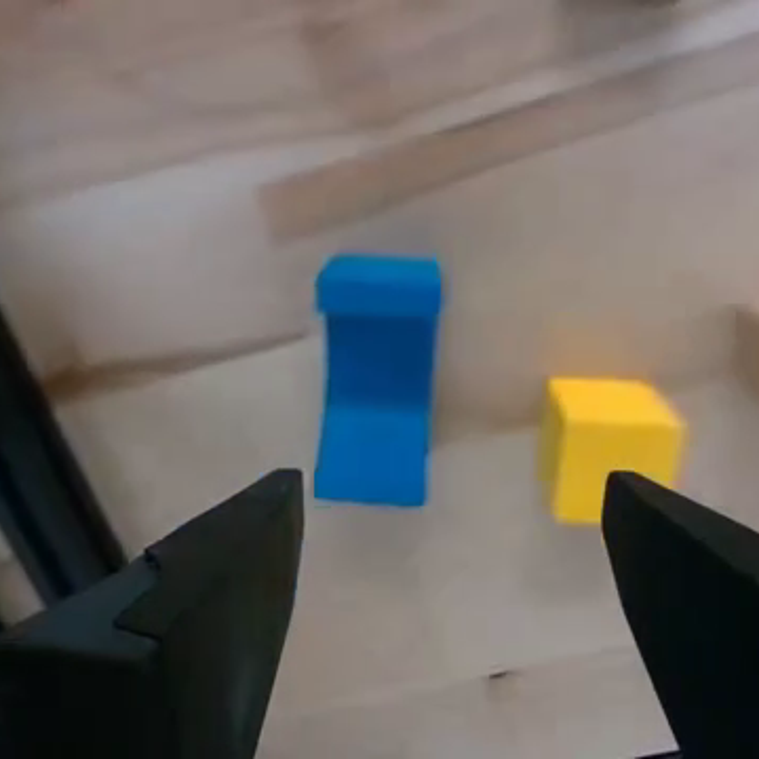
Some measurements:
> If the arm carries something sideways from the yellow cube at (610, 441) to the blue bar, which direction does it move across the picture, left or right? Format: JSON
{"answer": "left"}
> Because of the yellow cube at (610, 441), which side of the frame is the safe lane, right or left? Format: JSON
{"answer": "left"}
